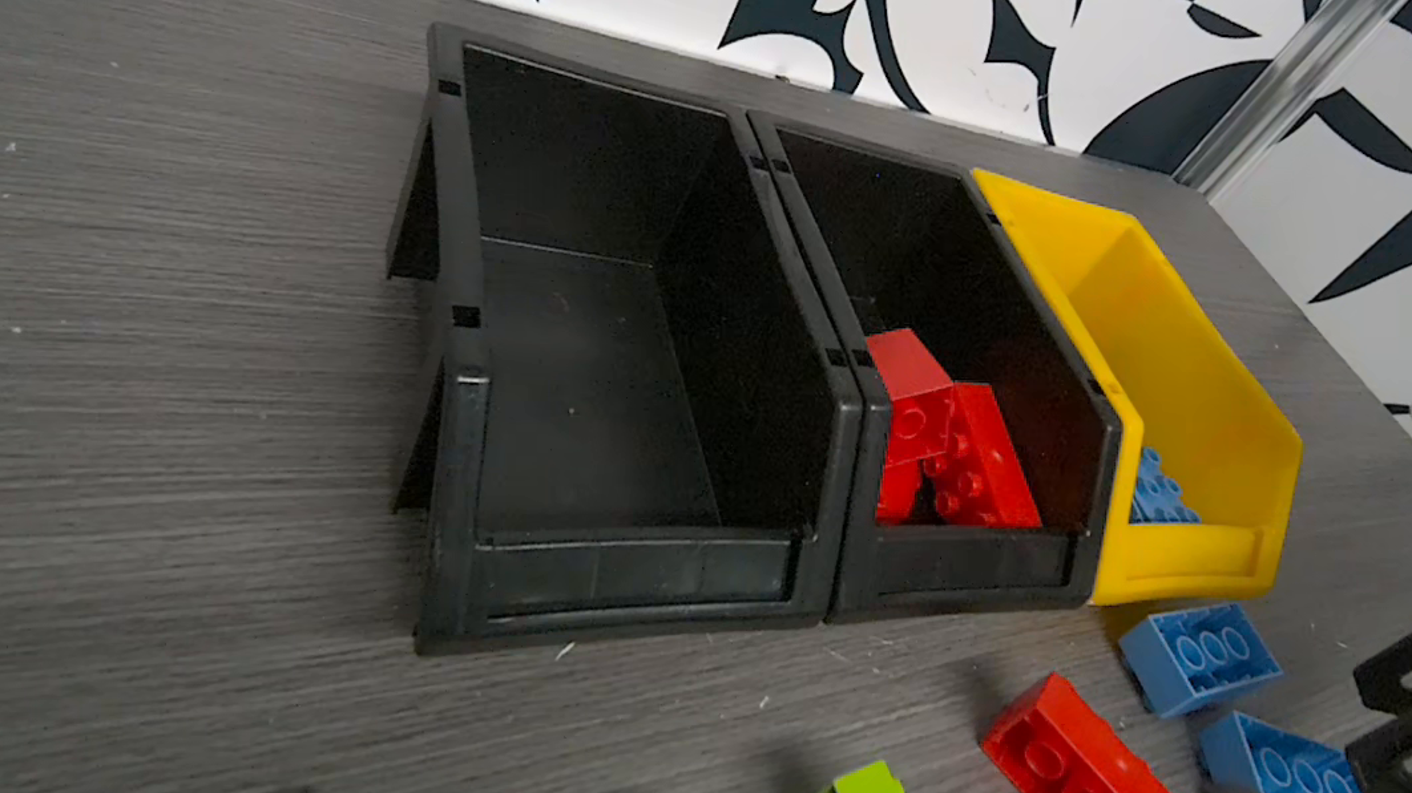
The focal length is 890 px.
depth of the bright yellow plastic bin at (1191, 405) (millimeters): 426
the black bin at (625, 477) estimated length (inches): 7.6
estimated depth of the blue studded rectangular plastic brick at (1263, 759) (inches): 13.0
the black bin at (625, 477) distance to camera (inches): 12.5
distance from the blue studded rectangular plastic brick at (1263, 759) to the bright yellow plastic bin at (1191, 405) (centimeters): 15.1
